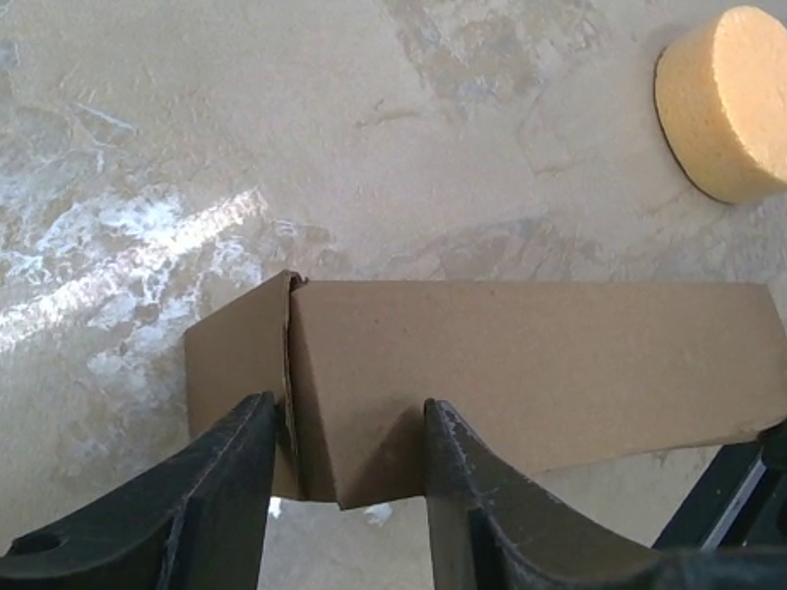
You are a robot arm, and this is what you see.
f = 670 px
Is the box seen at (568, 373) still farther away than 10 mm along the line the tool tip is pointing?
yep
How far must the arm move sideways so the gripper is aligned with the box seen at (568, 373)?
57 mm to the right
